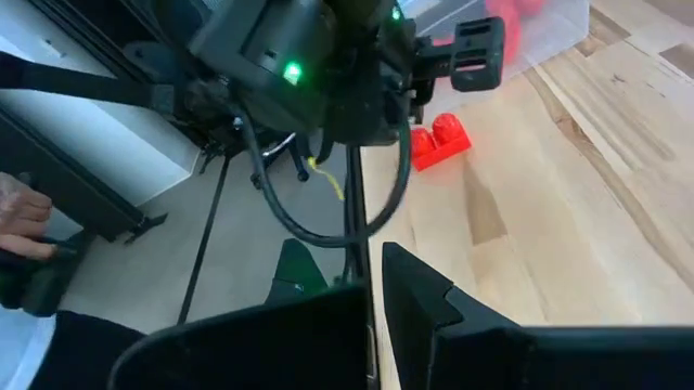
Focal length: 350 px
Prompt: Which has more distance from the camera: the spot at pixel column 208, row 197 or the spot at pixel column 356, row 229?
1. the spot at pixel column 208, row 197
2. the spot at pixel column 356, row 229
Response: 1.

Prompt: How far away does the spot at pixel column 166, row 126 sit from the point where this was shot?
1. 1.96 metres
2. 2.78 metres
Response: 2.

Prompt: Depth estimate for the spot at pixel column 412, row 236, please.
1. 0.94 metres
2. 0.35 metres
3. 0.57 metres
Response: 2.

